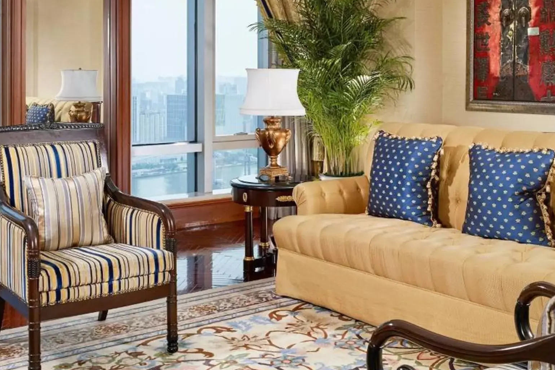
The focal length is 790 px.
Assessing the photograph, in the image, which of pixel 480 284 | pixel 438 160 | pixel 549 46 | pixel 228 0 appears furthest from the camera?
pixel 228 0

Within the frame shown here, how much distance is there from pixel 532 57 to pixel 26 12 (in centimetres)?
381

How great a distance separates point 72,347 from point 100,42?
10.4ft

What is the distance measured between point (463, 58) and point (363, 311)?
3055 mm

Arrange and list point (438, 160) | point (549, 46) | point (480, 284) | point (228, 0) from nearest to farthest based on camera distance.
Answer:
point (480, 284) < point (438, 160) < point (549, 46) < point (228, 0)

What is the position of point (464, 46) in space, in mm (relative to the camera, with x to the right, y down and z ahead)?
(1532, -1129, 6325)

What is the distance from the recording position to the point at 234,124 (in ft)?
23.8

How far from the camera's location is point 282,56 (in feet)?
21.9

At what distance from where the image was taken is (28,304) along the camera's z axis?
10.9 ft

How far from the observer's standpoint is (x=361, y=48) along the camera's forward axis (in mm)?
6178

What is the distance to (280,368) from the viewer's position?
3.47 metres

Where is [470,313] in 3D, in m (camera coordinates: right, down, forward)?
(0.85, 0.56, 3.50)

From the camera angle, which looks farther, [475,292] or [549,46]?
[549,46]

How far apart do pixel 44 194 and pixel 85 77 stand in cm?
277

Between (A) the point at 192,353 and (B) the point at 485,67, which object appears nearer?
(A) the point at 192,353

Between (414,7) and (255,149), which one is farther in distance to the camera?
(255,149)

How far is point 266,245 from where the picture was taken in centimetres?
556

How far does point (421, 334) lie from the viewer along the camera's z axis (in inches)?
72.2

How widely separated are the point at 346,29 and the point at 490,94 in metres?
1.26

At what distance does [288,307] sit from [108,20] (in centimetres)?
294

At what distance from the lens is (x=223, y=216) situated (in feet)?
23.1

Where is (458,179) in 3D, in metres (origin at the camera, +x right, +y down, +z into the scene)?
(0.97, -0.03, 4.20)

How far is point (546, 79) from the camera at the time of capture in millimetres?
5740
